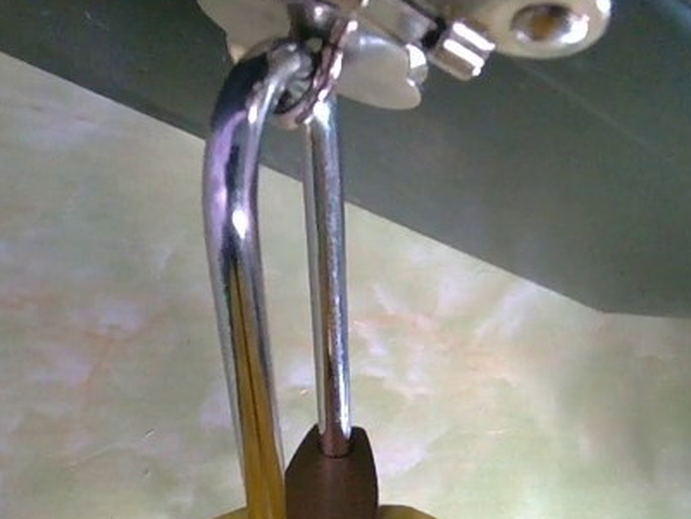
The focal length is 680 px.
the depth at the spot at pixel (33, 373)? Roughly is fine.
10 centimeters

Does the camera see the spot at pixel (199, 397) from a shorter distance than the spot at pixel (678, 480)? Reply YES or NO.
YES

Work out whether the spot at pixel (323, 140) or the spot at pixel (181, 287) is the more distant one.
the spot at pixel (181, 287)

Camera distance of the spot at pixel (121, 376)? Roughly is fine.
11 centimeters

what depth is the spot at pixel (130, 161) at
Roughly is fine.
11 centimeters

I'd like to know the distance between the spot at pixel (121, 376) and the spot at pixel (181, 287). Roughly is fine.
2 centimeters

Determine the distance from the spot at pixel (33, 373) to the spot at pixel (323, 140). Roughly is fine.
7 centimeters

